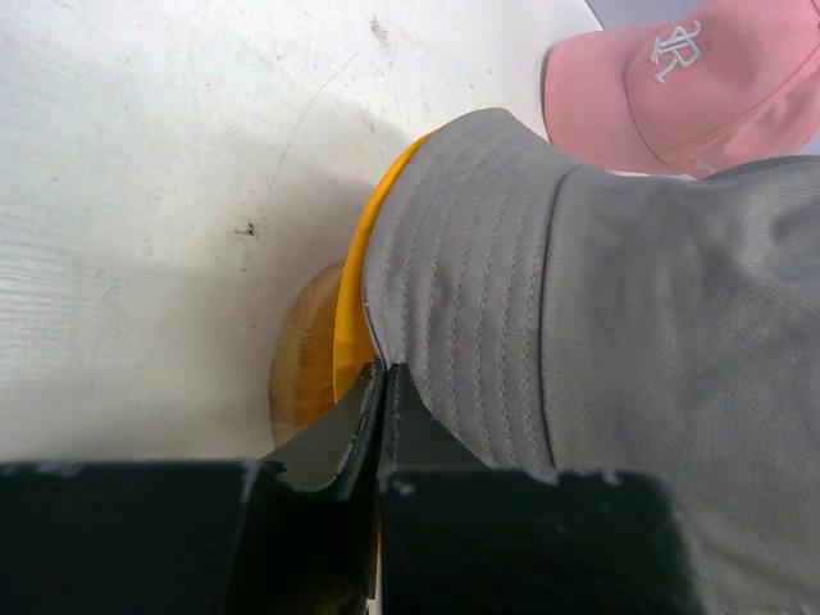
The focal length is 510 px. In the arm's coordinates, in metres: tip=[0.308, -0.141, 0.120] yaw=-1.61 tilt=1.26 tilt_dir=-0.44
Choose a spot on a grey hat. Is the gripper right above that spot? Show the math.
Grey hat: at (584, 317)
Spot straight below the gripper: (209, 379)
Offset right in the picture ≈ 0.024 m
Offset up in the picture ≈ 0.014 m
Picture right, in the arm's axes = (cos(yaw), sin(yaw)) = (cos(-1.61), sin(-1.61)) = (-0.039, -0.999)
Picture up, in the arm's axes = (-sin(yaw), cos(yaw)) = (0.999, -0.039)
Move = offset right * picture right + offset up * picture up = 0.024 * (-0.039, -0.999) + 0.014 * (0.999, -0.039) = (0.013, -0.025) m
Goal = tip + move = (0.308, -0.141) + (0.013, -0.025) = (0.321, -0.166) m
Length of the move = sqrt(0.013^2 + (-0.025)^2) = 0.028 m
Lined up (within 0.02 m)? 0.028 >= 0.02, so no
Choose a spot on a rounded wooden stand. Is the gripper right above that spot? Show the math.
Rounded wooden stand: at (303, 359)
Spot straight below the gripper: (209, 379)
Offset right in the picture ≈ 0.032 m
Offset up in the picture ≈ 0.009 m
Picture right, in the arm's axes = (cos(yaw), sin(yaw)) = (cos(-1.61), sin(-1.61)) = (-0.039, -0.999)
Picture up, in the arm's axes = (-sin(yaw), cos(yaw)) = (0.999, -0.039)
Move = offset right * picture right + offset up * picture up = 0.032 * (-0.039, -0.999) + 0.009 * (0.999, -0.039) = (0.008, -0.032) m
Goal = tip + move = (0.308, -0.141) + (0.008, -0.032) = (0.316, -0.173) m
Length of the move = sqrt(0.008^2 + (-0.032)^2) = 0.033 m
Lined up (within 0.02 m)? 0.033 >= 0.02, so no
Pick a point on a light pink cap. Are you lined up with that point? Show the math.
Light pink cap: at (698, 95)
Spot straight below the gripper: (209, 379)
Offset right in the picture ≈ 0.356 m
Offset up in the picture ≈ 0.259 m
Picture right, in the arm's axes = (cos(yaw), sin(yaw)) = (cos(-1.61), sin(-1.61)) = (-0.039, -0.999)
Picture up, in the arm's axes = (-sin(yaw), cos(yaw)) = (0.999, -0.039)
Move = offset right * picture right + offset up * picture up = 0.356 * (-0.039, -0.999) + 0.259 * (0.999, -0.039) = (0.245, -0.366) m
Goal = tip + move = (0.308, -0.141) + (0.245, -0.366) = (0.553, -0.507) m
Length of the move = sqrt(0.245^2 + (-0.366)^2) = 0.440 m
Lined up (within 0.02 m)? 0.440 >= 0.02, so no
